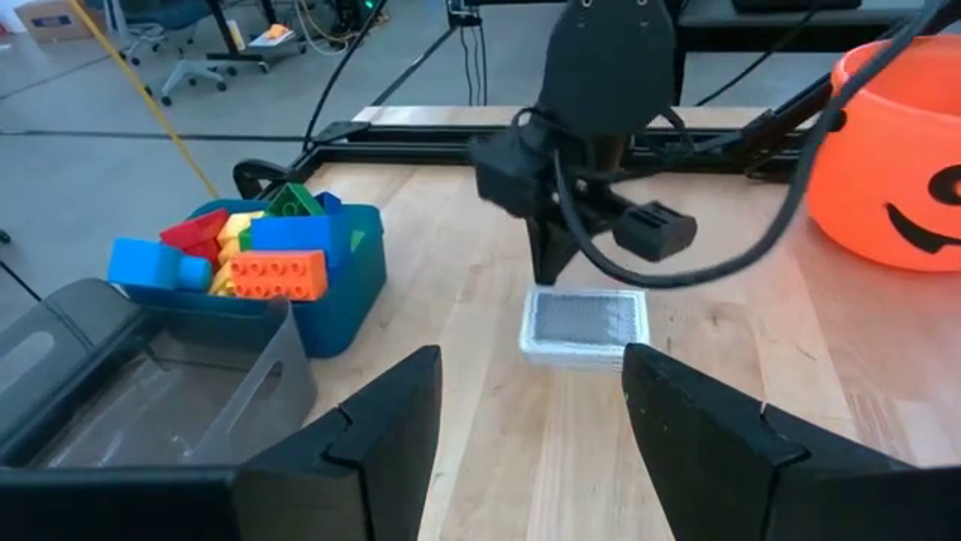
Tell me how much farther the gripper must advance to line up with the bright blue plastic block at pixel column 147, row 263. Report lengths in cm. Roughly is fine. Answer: Roughly 22 cm.
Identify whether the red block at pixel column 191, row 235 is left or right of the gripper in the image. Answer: Left!
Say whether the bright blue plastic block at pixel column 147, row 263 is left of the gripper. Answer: yes
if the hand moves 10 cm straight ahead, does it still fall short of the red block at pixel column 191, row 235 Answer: yes
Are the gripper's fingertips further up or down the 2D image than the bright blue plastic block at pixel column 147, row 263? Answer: Down.
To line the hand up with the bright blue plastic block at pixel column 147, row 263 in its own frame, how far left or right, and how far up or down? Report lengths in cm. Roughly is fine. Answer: 25 cm to the left, 5 cm down.
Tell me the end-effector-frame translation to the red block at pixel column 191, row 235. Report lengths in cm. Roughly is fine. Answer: 25 cm to the left, 5 cm down, 28 cm forward.
